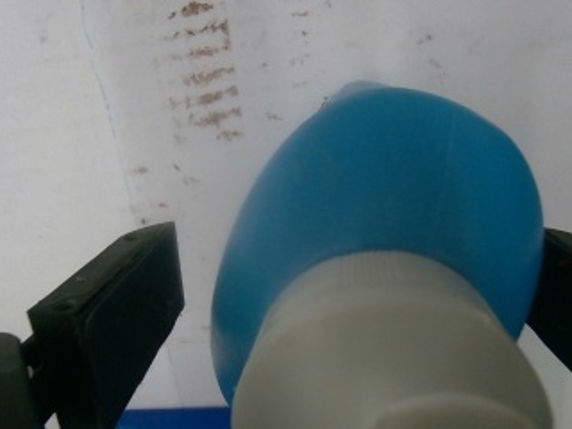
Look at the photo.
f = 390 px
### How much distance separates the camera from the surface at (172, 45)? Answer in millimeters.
211

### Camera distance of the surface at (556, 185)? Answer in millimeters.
211

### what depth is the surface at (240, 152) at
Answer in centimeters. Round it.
22

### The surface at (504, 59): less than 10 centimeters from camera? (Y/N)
N

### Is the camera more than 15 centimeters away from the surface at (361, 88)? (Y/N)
Y

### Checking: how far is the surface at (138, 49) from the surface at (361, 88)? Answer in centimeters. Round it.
12

